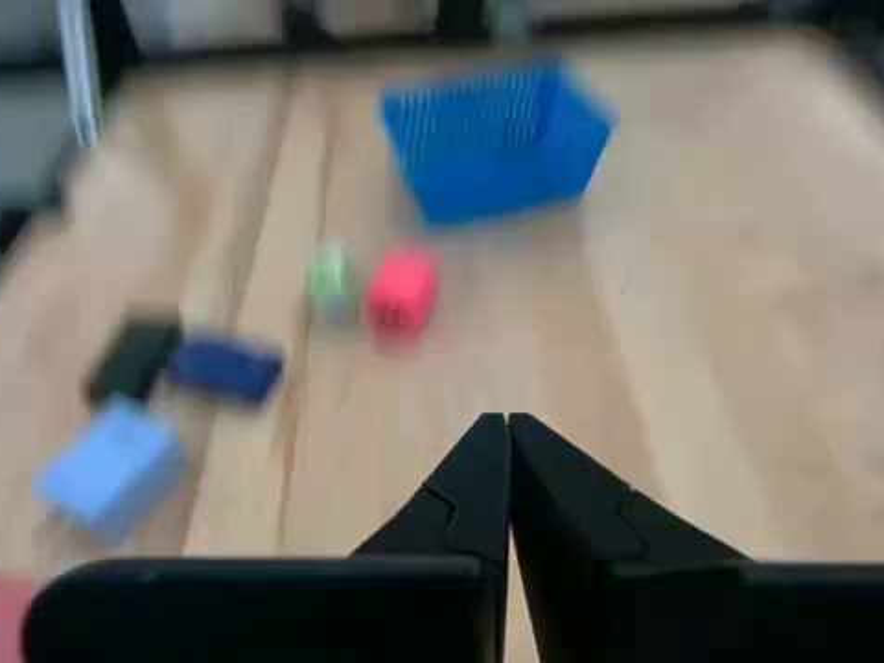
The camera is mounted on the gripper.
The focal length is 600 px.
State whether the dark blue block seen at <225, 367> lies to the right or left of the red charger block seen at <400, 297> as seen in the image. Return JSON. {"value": "left"}
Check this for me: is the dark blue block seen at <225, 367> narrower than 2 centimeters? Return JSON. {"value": false}
